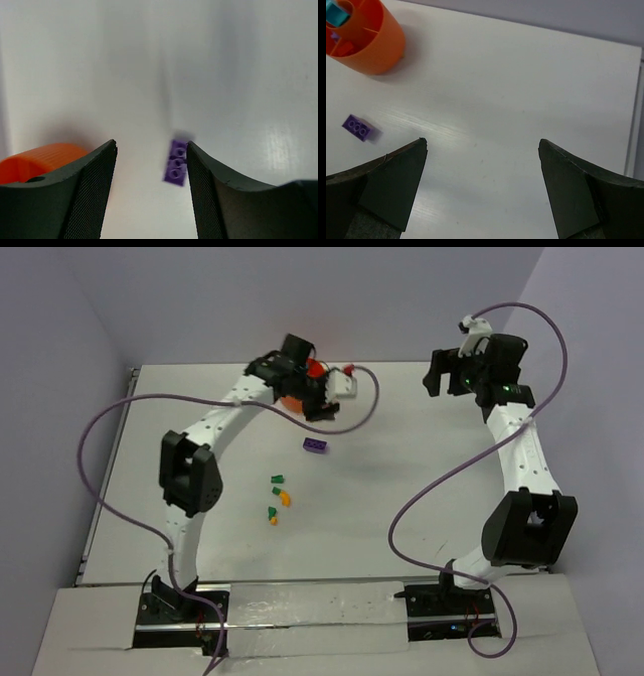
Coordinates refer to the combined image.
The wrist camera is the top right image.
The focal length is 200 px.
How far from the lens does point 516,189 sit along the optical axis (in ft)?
1.236

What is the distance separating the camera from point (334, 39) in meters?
0.376

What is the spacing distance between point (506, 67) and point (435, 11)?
23.2 cm

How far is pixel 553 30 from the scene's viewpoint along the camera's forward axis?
17.36 inches

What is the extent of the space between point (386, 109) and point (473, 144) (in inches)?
8.37

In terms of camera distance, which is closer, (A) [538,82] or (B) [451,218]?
(B) [451,218]

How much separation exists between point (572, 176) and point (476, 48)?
40.9cm

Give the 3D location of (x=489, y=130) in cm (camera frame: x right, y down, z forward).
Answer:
(0.1, 2.4, 40.5)

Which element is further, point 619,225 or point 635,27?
point 635,27

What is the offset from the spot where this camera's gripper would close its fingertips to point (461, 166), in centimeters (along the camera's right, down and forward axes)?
(-5.0, 7.8, 24.5)

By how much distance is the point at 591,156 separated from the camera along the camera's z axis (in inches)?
14.87

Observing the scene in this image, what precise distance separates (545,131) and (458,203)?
224mm

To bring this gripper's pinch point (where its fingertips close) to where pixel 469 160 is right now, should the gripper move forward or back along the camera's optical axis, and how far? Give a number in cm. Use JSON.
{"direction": "forward", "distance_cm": 24.6}

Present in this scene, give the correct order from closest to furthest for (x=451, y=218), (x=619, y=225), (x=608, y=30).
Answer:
(x=619, y=225) → (x=451, y=218) → (x=608, y=30)

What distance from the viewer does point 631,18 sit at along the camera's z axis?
0.365m

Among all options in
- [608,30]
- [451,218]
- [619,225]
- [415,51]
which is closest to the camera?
[619,225]

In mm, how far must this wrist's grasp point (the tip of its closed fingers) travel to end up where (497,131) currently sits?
255

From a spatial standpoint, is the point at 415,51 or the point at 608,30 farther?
the point at 415,51

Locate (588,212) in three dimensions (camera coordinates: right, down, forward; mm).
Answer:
(38, 36, 75)

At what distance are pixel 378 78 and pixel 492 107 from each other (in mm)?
276

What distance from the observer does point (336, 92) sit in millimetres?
453

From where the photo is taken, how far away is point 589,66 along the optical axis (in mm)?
416

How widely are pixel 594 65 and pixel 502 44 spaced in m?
0.206

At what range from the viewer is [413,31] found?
18.54 inches

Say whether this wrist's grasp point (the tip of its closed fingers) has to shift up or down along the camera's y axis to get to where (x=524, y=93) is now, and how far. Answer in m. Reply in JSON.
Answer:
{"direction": "up", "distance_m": 0.071}

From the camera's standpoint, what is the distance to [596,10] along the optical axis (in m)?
0.369

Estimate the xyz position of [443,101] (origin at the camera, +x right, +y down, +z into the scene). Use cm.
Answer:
(-9.8, -3.6, 42.7)
